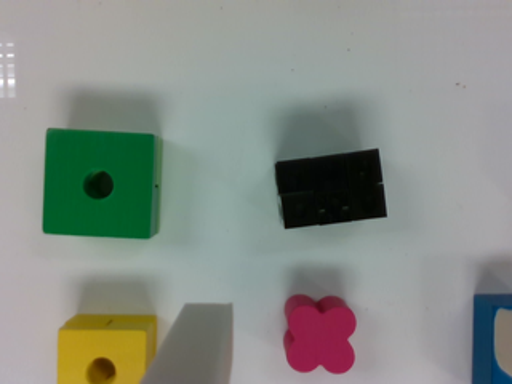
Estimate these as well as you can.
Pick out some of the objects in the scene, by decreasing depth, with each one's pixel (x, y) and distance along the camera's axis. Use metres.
1. blue block: [485, 368]; 0.298 m
2. green cube block: [96, 183]; 0.294 m
3. pink flower-shaped block: [319, 333]; 0.287 m
4. yellow cube block: [93, 349]; 0.282 m
5. black rectangular block: [340, 188]; 0.273 m

